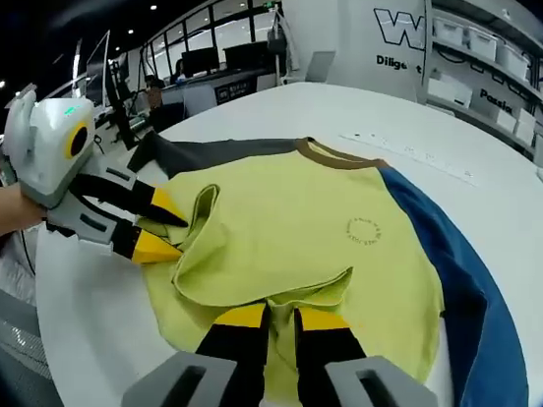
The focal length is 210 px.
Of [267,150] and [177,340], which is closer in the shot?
[177,340]

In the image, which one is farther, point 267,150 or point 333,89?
point 333,89

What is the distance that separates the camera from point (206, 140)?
39.2 centimetres

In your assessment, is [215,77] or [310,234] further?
[215,77]

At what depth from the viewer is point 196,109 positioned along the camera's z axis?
198.5cm

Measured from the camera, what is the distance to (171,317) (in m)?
0.130

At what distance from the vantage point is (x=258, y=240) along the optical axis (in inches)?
7.20

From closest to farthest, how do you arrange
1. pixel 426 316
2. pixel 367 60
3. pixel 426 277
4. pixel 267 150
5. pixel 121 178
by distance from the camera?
pixel 426 316
pixel 426 277
pixel 121 178
pixel 267 150
pixel 367 60

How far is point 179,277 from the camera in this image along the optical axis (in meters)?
0.144

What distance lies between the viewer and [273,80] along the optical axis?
85.17 inches

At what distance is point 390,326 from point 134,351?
7.67 inches

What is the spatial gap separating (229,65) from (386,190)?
369.3 centimetres

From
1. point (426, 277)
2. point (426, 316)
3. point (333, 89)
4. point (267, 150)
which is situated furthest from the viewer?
point (333, 89)

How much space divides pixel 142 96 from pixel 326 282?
4672 mm

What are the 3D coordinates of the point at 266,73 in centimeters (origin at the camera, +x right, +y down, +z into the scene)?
(-7.1, -150.8, 205.3)

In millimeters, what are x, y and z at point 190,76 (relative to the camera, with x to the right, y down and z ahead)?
(-1038, -1632, 2133)

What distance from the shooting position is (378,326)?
111 mm

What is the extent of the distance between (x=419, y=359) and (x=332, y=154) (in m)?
0.276

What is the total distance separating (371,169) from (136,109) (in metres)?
4.619

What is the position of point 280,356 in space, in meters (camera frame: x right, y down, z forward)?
(0.005, 0.097, 0.106)

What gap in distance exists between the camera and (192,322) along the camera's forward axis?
0.127 meters

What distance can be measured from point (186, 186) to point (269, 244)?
5.91 inches

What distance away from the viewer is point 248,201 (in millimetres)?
226
